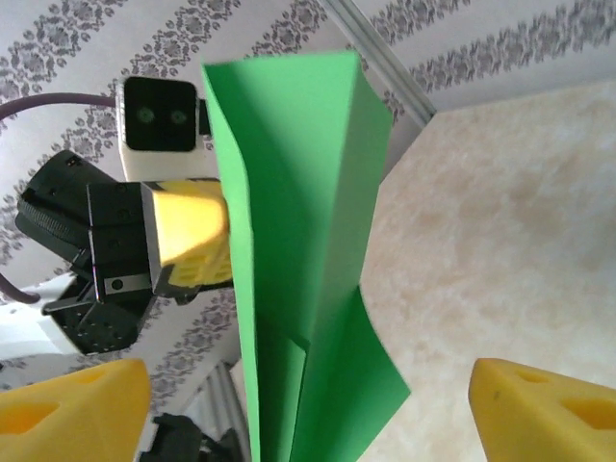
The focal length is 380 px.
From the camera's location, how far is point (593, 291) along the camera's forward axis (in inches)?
13.58

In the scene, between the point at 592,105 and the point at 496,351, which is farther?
the point at 592,105

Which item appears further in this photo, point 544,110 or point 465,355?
point 544,110

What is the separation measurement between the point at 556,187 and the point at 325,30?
56.3 centimetres

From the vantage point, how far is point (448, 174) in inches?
25.33

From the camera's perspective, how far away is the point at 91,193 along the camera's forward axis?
0.662 feet

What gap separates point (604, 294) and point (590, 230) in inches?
3.15

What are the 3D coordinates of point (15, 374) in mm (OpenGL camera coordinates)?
(-474, -227, -607)

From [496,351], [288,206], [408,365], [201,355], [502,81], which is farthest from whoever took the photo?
[201,355]

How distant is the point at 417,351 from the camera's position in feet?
1.474

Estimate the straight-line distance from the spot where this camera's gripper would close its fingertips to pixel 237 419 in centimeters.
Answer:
61.8

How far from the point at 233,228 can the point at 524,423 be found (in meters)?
0.110

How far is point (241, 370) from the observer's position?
2.389 ft

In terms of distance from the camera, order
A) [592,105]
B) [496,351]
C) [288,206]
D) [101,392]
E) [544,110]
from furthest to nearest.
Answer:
[544,110]
[592,105]
[496,351]
[288,206]
[101,392]

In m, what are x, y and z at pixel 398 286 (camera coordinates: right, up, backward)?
(0.132, -0.074, -0.551)

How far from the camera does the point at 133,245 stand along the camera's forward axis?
0.698ft

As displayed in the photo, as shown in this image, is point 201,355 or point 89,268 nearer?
point 89,268

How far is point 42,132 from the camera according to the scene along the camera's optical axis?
64.5cm

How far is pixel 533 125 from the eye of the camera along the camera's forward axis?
1.835 feet

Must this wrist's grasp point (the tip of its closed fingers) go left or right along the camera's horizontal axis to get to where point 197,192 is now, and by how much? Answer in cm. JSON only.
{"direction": "left", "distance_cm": 5.1}

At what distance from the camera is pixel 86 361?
0.674 metres

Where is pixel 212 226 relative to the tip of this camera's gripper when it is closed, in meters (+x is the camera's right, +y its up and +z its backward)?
(-0.041, 0.039, -0.065)

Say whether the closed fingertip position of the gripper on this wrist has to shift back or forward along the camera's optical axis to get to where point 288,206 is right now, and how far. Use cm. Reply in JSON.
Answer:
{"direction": "forward", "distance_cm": 3.7}

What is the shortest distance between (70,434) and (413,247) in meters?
0.559

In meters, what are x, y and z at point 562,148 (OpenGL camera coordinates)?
(0.330, 0.112, -0.485)

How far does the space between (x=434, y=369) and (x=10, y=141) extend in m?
0.742
